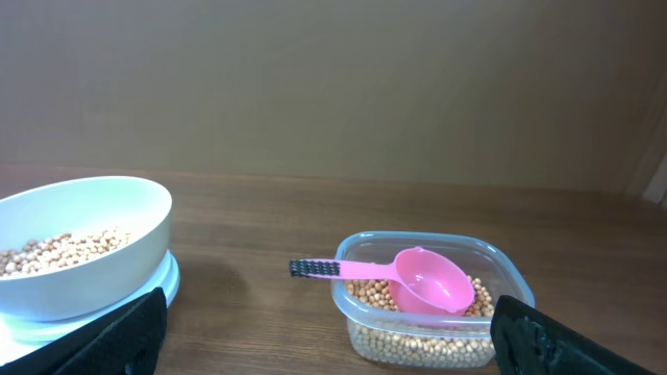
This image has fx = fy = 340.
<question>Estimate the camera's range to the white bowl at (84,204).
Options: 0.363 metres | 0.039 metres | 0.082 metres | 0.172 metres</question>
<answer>0.363 metres</answer>
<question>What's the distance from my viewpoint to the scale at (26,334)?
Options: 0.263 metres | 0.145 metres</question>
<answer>0.263 metres</answer>
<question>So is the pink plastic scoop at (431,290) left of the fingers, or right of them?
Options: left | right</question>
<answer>right</answer>
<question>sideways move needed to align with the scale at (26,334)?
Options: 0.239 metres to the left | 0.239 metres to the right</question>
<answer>0.239 metres to the left</answer>
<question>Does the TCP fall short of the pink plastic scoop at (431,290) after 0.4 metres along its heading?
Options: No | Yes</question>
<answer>No</answer>
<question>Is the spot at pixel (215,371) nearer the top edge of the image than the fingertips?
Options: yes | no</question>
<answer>no</answer>
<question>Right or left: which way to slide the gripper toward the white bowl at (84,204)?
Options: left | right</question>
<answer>left</answer>
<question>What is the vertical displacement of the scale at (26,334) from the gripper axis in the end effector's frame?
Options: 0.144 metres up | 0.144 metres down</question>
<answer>0.144 metres down</answer>
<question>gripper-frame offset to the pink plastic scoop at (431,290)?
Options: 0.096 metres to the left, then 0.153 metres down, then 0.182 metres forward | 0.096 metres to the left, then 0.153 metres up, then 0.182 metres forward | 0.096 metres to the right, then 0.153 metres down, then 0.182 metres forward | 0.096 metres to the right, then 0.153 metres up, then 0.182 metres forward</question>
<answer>0.096 metres to the right, then 0.153 metres down, then 0.182 metres forward</answer>
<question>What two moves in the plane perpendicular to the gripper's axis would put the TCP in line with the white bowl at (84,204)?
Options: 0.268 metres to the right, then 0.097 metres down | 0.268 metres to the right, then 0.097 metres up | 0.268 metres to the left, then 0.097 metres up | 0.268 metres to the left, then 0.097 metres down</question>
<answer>0.268 metres to the left, then 0.097 metres down</answer>
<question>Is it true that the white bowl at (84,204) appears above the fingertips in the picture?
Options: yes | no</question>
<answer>yes</answer>
